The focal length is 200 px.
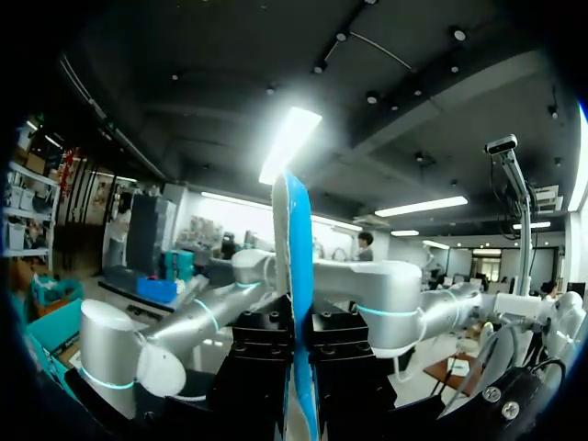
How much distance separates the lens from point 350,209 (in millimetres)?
5369

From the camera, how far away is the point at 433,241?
5293 mm

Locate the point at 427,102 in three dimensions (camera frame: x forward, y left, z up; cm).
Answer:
(123.2, -119.2, 114.2)

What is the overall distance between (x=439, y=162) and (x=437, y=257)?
4.224 metres

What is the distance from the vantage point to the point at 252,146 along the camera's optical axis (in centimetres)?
337.4

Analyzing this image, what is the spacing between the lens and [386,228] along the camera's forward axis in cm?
548.0

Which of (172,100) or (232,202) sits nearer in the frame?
(172,100)

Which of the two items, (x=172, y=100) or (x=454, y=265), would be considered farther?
(x=454, y=265)

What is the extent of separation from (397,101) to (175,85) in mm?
3042

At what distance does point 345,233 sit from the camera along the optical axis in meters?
5.327

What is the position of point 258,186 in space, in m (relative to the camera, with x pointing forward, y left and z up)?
(5.067, 1.085, 1.033)

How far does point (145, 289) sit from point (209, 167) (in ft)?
13.945

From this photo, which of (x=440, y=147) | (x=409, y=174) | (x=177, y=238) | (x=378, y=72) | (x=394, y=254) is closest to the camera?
(x=378, y=72)

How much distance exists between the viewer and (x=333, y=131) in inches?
102.92

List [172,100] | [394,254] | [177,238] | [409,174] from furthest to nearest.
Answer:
[394,254]
[177,238]
[409,174]
[172,100]

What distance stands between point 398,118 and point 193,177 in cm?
503.1

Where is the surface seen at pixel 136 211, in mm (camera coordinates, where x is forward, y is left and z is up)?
(1386, 1573, 133)

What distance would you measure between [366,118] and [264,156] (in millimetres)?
2172

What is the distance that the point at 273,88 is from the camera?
202.7 centimetres

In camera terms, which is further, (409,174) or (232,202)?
(232,202)

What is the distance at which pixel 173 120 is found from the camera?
2.714 meters

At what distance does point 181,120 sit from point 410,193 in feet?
16.034

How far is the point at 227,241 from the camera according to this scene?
183.04 inches
